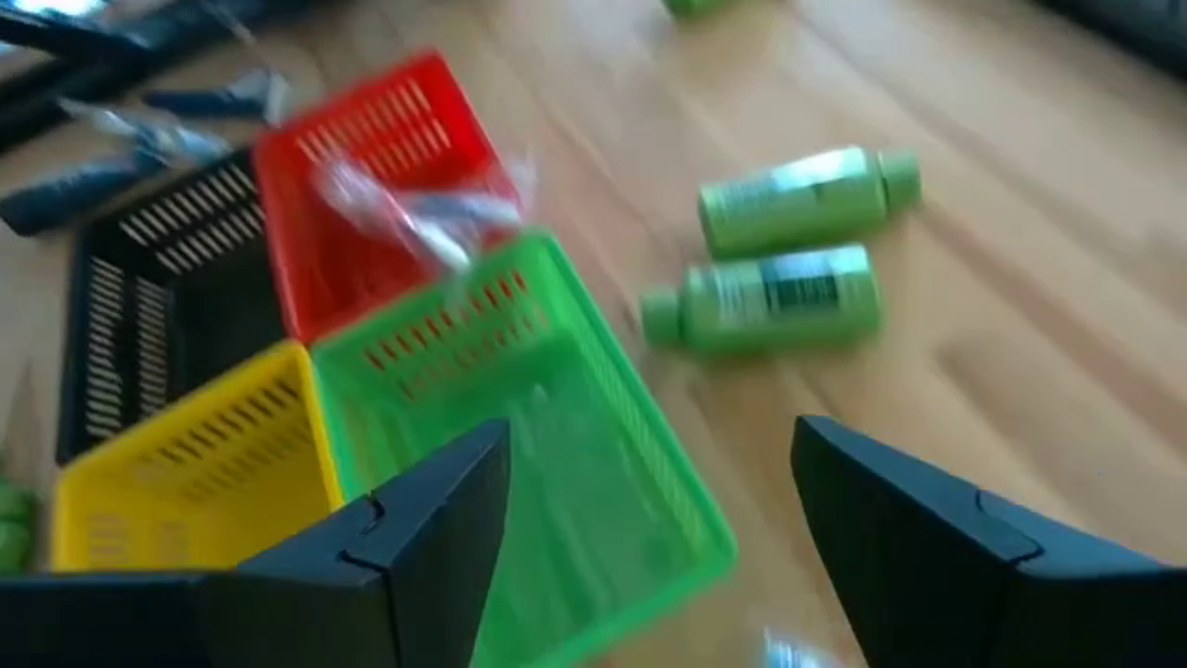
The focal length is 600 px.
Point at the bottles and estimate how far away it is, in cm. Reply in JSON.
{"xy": [789, 269], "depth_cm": 25.2}
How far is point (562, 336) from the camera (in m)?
0.28
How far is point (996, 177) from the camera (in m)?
0.28
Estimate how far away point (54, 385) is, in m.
0.35
